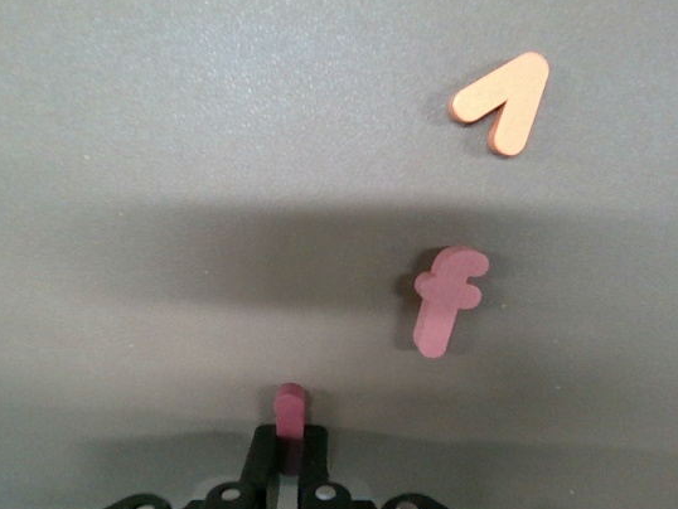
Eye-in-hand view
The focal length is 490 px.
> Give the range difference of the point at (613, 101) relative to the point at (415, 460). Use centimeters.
-2.1 centimeters
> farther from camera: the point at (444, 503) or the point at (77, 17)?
the point at (444, 503)
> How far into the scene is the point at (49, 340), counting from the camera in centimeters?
14.7 centimeters
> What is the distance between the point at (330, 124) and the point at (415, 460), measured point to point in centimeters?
11.0 centimeters
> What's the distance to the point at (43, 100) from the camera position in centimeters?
13.3 centimeters
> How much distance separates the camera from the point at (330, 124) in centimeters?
13.6 centimeters
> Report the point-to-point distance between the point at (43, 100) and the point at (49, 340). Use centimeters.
7.2 centimeters
